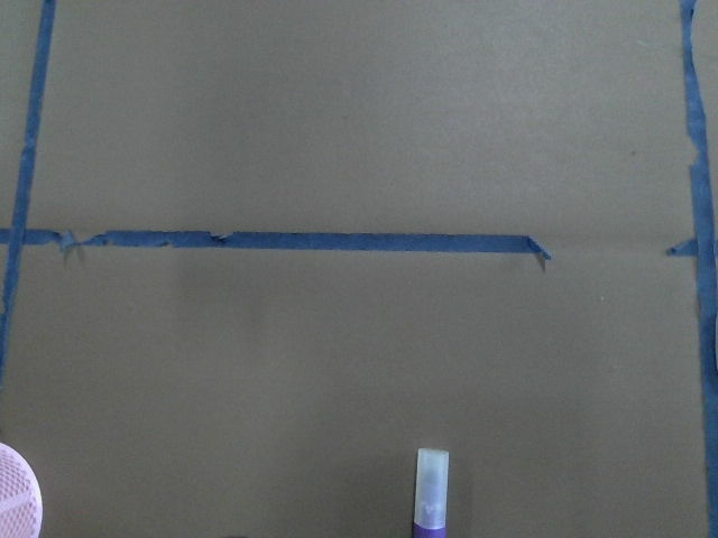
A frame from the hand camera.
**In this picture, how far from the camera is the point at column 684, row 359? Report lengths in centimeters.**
26.7 cm

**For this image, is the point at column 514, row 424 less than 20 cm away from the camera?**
no

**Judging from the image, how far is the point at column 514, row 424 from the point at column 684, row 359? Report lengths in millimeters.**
94 mm

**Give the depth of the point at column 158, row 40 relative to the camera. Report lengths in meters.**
0.333 m

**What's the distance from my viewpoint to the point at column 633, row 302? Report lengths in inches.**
10.8 in

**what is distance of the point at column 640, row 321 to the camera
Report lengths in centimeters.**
27.2 cm

